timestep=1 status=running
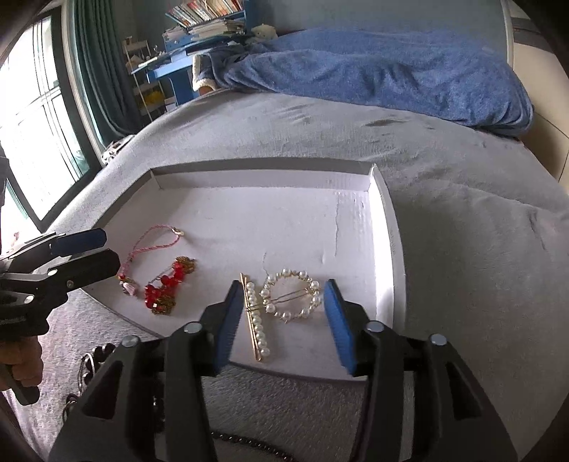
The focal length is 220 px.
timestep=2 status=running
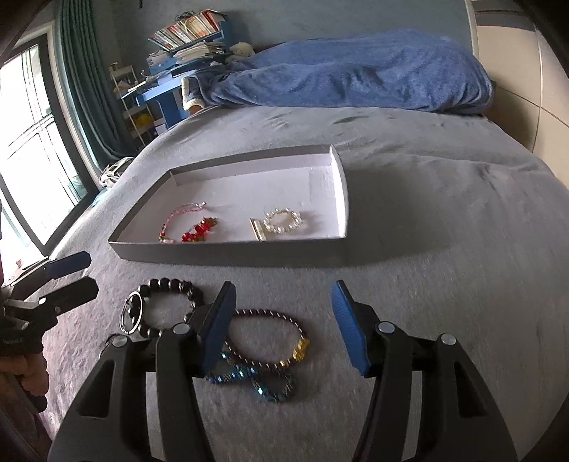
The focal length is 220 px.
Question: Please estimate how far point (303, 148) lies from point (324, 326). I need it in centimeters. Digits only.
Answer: 24.7

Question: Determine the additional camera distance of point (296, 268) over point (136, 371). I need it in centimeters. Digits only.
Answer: 14.0

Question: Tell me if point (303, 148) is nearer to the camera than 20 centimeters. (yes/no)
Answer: No.

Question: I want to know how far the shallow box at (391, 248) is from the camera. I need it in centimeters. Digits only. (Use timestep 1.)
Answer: 13.1

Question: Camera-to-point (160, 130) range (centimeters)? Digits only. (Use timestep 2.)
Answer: 163.3

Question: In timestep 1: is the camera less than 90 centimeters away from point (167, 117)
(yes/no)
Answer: Yes.

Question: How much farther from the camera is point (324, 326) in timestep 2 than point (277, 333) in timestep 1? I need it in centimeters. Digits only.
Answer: 2.2

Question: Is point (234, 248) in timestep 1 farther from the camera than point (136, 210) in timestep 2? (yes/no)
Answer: No.

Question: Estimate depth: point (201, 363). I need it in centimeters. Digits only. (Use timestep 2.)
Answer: 6.0

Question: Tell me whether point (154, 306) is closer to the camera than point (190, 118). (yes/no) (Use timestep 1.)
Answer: Yes.

